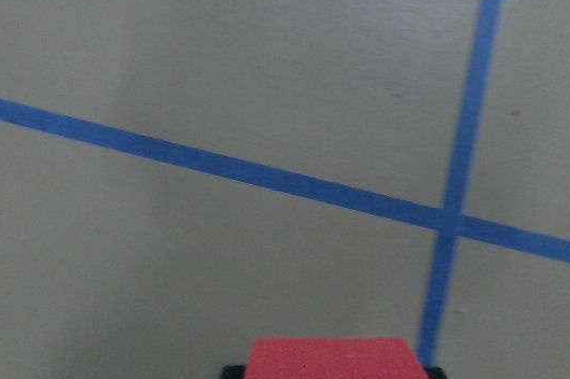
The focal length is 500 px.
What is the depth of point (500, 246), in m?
0.221
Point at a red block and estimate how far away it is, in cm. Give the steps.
Pixel: (279, 359)
Edges: (249, 359), (417, 359)
Apparent span = 417 - 249 = 168 px
Actual span ≈ 4.9 cm
Distance from the camera = focal length * actual span / apparent span = 500 * 4.9 / 168 = 14.6 cm
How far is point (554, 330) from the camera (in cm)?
21.8
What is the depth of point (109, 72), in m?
0.228
